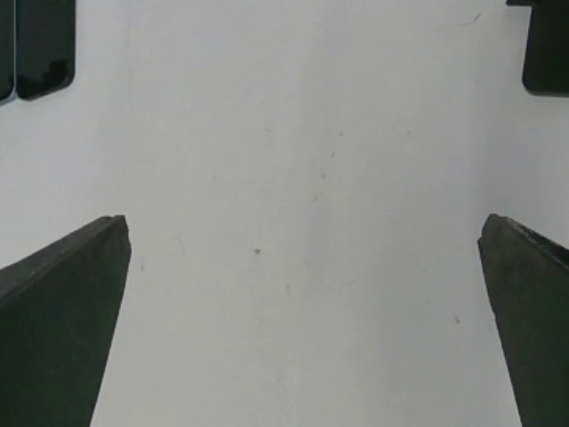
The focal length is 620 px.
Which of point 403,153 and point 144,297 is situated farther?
point 144,297

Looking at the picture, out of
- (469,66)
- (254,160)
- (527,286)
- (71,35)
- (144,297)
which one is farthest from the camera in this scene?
(71,35)

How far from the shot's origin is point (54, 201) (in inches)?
21.65

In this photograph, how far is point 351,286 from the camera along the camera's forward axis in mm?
399

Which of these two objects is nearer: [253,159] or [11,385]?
[11,385]

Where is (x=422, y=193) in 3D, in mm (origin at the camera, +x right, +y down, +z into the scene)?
(87, -13, 383)

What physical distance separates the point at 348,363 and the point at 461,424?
7.6 centimetres

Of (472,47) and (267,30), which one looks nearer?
(472,47)

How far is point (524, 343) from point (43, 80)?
55.2 cm

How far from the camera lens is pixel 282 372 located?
1.361ft

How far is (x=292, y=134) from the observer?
17.18 inches

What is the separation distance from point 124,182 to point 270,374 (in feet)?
0.66

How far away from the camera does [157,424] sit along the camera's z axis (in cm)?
46.0

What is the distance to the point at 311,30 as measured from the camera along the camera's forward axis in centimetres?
44.1

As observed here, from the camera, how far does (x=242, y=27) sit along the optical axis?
47.3 centimetres

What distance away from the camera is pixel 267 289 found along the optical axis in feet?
1.41

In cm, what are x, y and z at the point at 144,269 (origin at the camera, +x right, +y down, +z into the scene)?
(-10.8, 4.2, 48.6)

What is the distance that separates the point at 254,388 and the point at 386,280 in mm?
119

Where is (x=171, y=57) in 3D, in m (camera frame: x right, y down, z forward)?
(-0.094, -0.130, 0.506)

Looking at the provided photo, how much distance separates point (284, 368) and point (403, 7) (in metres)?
0.26

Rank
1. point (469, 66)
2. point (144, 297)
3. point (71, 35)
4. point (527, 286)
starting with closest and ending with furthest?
point (527, 286) → point (469, 66) → point (144, 297) → point (71, 35)

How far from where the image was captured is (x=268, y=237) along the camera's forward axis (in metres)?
0.43

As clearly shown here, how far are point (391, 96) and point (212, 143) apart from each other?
14.6 cm
